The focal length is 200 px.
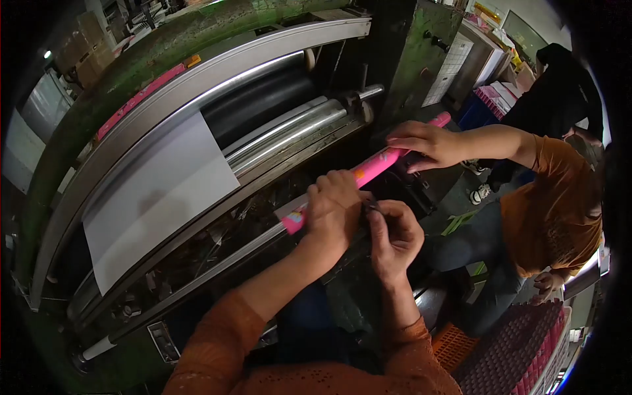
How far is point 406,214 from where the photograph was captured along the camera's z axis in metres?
0.219

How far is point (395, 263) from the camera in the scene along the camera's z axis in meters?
0.234

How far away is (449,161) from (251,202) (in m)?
0.852

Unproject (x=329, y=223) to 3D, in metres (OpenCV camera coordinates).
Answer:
(0.026, 0.029, 0.268)

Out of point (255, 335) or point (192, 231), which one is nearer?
point (255, 335)

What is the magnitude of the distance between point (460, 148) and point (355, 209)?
0.763 ft

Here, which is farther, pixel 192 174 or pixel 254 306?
pixel 192 174

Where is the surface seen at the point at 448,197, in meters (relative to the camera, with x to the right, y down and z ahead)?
(1.003, -0.029, 1.207)

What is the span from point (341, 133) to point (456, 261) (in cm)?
63.9

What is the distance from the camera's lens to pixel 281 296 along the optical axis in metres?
0.256

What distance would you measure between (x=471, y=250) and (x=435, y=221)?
0.695m

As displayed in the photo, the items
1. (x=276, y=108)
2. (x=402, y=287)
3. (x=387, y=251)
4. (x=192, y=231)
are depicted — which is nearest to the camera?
(x=387, y=251)

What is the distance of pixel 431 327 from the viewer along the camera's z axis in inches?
26.71

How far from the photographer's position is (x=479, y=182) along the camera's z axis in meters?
1.179

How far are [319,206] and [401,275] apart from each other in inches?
5.86

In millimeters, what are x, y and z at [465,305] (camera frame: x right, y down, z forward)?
(822, 551, 721)

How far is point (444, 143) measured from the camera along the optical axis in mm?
278

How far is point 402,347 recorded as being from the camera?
269 mm

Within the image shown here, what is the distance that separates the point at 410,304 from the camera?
27.0cm

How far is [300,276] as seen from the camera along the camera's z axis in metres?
0.262

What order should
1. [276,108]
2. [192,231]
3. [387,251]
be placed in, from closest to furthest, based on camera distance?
[387,251], [192,231], [276,108]

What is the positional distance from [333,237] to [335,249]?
18mm

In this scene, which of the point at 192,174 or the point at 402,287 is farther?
the point at 192,174
